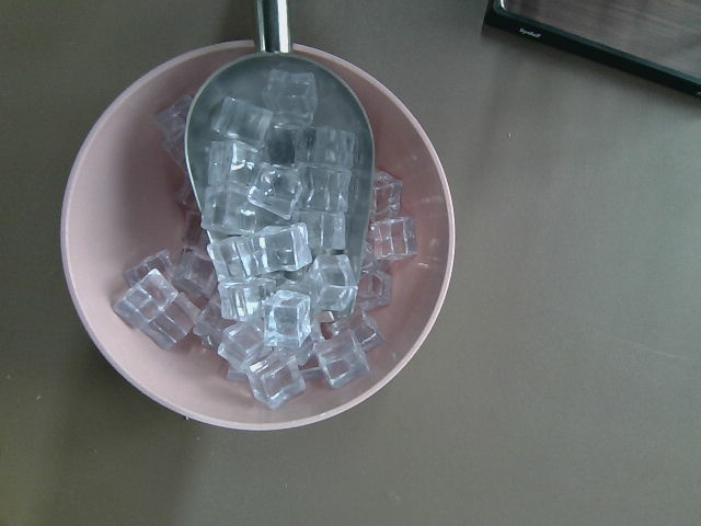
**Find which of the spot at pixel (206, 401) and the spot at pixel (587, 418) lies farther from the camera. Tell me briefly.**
Probably the spot at pixel (587, 418).

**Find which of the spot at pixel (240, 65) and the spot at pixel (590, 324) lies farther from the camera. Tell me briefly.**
Probably the spot at pixel (590, 324).

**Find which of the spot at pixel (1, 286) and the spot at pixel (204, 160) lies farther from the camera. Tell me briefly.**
Probably the spot at pixel (1, 286).

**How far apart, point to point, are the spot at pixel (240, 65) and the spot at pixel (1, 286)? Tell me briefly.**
Roughly 230 mm.

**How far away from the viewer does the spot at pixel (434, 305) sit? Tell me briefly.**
The depth is 272 mm.

